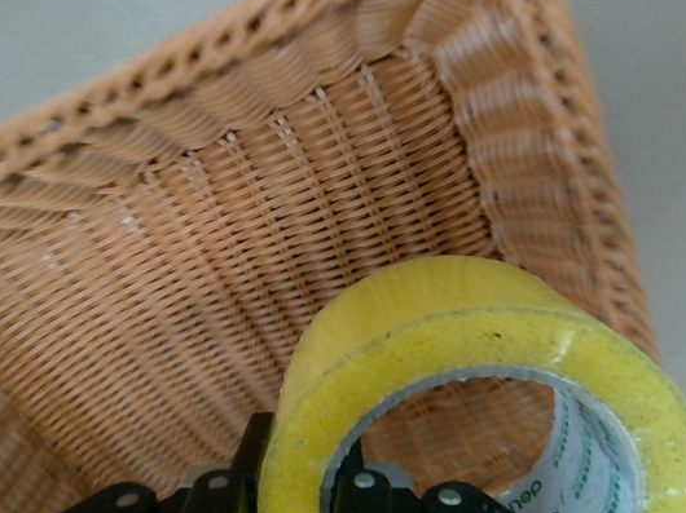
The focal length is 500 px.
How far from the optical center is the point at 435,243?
0.251 metres

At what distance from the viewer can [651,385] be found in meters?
0.112

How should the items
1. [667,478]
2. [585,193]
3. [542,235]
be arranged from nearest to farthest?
[667,478] → [585,193] → [542,235]

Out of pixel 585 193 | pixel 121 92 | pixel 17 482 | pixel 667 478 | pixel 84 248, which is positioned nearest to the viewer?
pixel 667 478

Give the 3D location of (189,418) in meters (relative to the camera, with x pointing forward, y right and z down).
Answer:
(0.290, -0.089, 0.094)

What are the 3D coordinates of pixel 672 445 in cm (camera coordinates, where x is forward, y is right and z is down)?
(11.7, 7.7, 4.4)

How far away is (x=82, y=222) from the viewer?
0.240 m

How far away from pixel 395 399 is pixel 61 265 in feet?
0.671

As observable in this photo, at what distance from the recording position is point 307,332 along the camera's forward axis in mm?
155

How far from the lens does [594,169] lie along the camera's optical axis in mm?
180

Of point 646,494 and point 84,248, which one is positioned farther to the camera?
point 84,248

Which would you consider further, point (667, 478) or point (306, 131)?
point (306, 131)

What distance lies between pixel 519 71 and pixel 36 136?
0.551 feet

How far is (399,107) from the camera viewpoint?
0.225 metres

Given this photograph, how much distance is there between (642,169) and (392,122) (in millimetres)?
127

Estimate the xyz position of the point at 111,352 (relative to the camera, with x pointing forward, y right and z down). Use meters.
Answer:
(0.269, -0.125, 0.052)

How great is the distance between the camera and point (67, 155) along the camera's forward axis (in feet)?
0.589

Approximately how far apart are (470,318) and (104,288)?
208 millimetres

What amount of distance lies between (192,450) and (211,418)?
0.029 m

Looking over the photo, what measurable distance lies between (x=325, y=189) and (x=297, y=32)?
0.087m

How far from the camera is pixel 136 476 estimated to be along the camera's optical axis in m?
0.305

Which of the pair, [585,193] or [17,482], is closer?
[585,193]

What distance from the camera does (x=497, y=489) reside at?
9.22 inches
